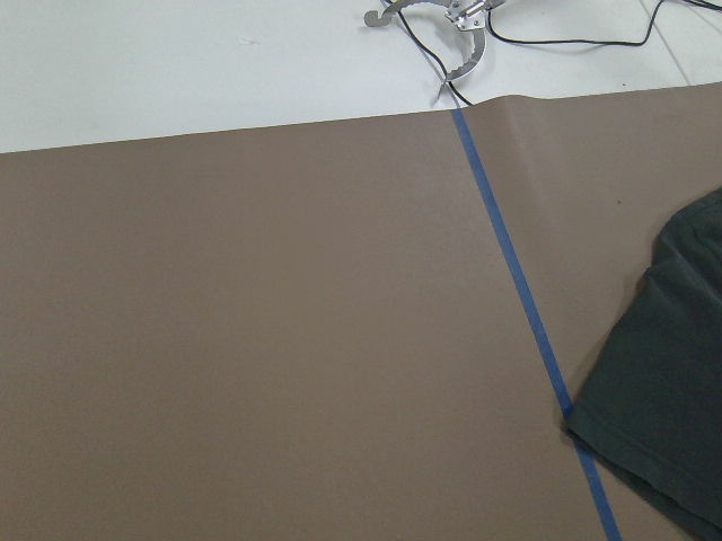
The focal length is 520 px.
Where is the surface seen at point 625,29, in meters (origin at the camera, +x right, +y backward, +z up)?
(0.363, -0.718, 0.335)

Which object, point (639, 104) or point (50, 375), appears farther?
point (639, 104)

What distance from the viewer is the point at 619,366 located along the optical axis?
15.70 inches

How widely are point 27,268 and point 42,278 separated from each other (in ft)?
0.04

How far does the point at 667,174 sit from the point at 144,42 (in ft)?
1.96

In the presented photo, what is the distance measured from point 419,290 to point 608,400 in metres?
0.16

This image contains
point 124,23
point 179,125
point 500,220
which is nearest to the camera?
point 500,220

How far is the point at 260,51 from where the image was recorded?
25.88 inches

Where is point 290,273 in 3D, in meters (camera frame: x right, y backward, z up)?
(-0.053, -0.390, 0.000)

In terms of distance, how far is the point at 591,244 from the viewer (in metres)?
0.44

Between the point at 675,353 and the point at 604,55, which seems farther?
the point at 604,55

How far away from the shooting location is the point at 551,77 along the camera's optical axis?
664 mm

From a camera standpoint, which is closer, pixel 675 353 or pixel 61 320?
pixel 61 320

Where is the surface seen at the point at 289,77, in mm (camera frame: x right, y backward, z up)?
(-89, -648, 243)

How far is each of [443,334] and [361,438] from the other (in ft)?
0.32

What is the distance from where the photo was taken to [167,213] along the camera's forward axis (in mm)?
393

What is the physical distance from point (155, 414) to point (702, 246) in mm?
455

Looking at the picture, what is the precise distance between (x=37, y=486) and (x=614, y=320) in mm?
418

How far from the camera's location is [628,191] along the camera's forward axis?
0.47m

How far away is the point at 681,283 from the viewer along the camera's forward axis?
42.8cm

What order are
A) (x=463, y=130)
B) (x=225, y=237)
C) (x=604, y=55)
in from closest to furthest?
(x=225, y=237) < (x=463, y=130) < (x=604, y=55)

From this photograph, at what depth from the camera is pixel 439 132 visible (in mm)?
463

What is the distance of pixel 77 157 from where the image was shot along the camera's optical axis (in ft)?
1.31
